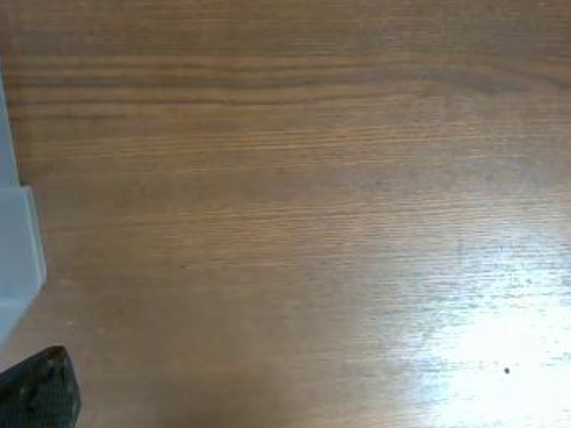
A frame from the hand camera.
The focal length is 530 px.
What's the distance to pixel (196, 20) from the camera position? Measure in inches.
I'd say 12.1in.

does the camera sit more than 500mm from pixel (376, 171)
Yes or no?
No.

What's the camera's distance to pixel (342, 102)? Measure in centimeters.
Looks like 32.1cm.

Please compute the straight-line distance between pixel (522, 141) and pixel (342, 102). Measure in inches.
It's about 4.7in.

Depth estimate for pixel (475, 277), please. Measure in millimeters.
Roughly 357mm.

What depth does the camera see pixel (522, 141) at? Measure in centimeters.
33.0cm, roughly.

